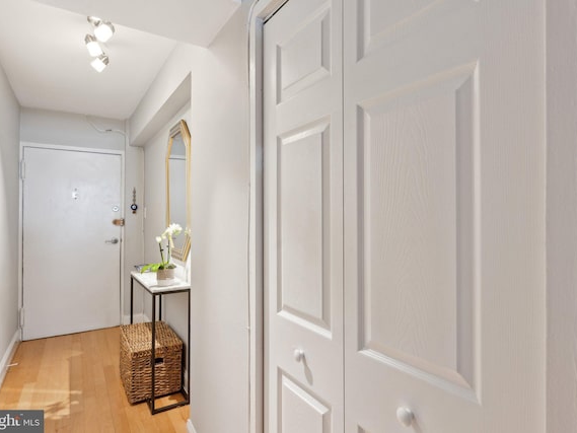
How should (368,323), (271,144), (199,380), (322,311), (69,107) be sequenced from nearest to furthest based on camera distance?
(368,323), (322,311), (271,144), (199,380), (69,107)

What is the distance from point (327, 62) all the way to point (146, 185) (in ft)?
12.0

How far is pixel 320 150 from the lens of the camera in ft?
3.37

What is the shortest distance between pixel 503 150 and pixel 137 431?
8.21ft

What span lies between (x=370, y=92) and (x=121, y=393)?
2784mm

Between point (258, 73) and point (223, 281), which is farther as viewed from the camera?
point (223, 281)

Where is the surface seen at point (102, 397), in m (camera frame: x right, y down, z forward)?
(-1.34, 1.30, 2.59)

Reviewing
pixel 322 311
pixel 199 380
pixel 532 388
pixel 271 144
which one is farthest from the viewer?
pixel 199 380

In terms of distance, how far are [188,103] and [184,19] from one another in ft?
4.22

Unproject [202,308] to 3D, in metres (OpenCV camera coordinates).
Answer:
(-0.46, 0.49, 1.91)

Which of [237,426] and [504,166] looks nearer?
[504,166]

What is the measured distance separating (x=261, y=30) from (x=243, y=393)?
1.43 m

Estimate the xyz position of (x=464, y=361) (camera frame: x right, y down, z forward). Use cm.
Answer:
(32, 26, 63)

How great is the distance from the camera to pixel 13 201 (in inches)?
137

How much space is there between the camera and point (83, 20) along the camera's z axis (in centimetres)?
224

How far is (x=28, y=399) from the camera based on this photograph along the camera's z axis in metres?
2.60

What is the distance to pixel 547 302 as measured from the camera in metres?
0.51

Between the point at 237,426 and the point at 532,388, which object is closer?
the point at 532,388

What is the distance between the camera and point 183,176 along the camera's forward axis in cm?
296

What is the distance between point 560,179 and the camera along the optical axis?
0.49 m

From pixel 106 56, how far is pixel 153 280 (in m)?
1.68

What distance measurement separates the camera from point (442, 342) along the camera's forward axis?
2.21ft

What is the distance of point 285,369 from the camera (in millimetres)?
1192
